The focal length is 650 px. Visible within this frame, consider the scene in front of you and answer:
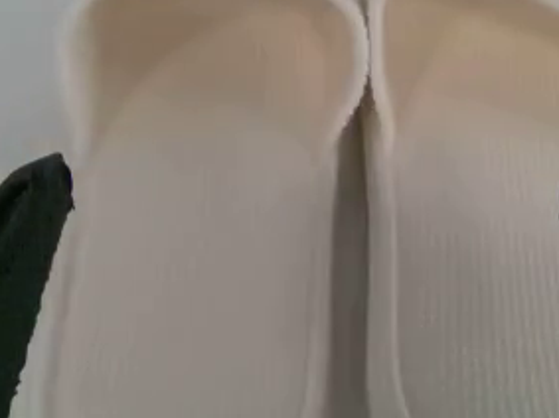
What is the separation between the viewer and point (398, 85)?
0.841ft

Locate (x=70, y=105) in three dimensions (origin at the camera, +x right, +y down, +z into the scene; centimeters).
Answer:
(-8.5, -4.2, 26.2)

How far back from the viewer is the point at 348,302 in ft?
0.70

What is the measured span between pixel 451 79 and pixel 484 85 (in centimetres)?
1.3

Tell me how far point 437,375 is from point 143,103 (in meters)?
0.15

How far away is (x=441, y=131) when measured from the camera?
9.63 inches

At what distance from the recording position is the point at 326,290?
211 millimetres

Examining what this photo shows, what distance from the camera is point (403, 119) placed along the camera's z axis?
24.8cm

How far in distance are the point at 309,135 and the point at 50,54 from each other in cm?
12.7

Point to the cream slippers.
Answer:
(220, 249)

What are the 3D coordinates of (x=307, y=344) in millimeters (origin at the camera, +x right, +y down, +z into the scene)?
(8, 42, 201)

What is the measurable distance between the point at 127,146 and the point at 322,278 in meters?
0.09

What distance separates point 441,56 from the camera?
26.5 cm

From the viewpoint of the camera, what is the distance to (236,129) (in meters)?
0.25

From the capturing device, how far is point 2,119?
0.26 m
